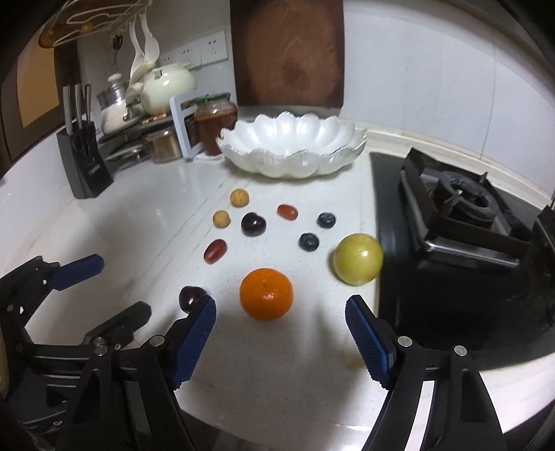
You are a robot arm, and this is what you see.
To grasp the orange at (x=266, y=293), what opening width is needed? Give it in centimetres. 4.4 centimetres
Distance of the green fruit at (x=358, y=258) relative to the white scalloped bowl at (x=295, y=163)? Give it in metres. 0.171 metres
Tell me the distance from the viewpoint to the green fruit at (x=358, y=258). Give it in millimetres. 174 millimetres
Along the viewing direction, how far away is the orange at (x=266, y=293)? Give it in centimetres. 16.2 centimetres
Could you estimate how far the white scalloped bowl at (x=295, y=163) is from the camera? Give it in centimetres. 28.5 centimetres
